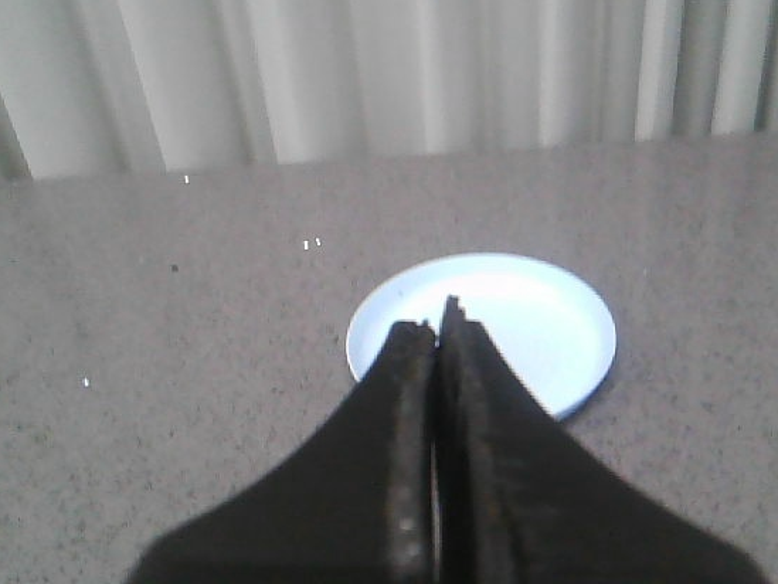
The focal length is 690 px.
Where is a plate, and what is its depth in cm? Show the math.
Pixel: (583, 328)
Edge pixels: (362, 303), (615, 351)
Span in the image = √((615 − 362)² + (351 − 303)²) = 258 px
Physical span ≈ 18.7 cm
Depth = focal length × physical span / span in the image = 690 × 18.7 / 258 = 50.0 cm
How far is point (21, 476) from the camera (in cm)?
43.0
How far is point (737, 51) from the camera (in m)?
0.741
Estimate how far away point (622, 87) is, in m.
0.765
